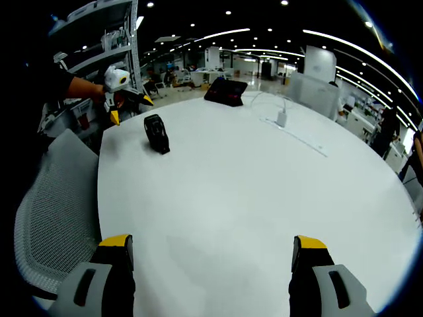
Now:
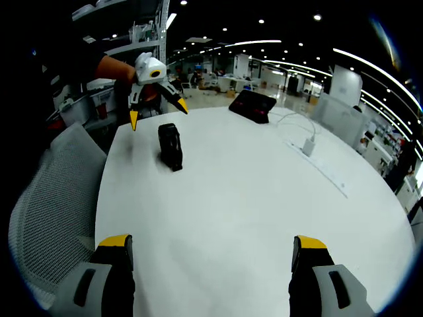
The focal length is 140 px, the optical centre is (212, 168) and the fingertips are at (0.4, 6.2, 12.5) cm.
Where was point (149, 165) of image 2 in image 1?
[139, 154]
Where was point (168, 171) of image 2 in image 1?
[158, 155]
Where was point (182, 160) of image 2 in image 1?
[168, 144]
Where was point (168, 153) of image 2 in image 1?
[155, 140]
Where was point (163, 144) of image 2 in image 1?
[150, 133]
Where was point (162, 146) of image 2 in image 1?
[148, 135]
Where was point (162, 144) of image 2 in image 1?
[149, 133]
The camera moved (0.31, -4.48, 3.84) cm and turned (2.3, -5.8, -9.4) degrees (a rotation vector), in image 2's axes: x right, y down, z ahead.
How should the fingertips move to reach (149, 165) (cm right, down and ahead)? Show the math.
Same point in image 1: (139, 154)
Lens distortion: too large to triangulate
Depth: about 31.9 cm
Right of the camera: about -15.6 cm
Down from the camera: about -0.8 cm
From the fingertips = (right, down, depth) - fingertips = (-15.6, -0.8, 31.9) - (0.4, 6.2, 12.5) = (-16.0, -7.0, 19.4) cm
Is that point where the fingertips would close? no
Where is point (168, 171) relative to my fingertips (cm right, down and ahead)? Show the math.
Same point in image 1: (158, 155)
Lens distortion: too large to triangulate
Depth: about 30.7 cm
Right of the camera: about -9.9 cm
Down from the camera: about 0.6 cm
From the fingertips = (right, down, depth) - fingertips = (-9.9, 0.6, 30.7) - (0.4, 6.2, 12.5) = (-10.3, -5.6, 18.2) cm
Is that point where the fingertips would close? no
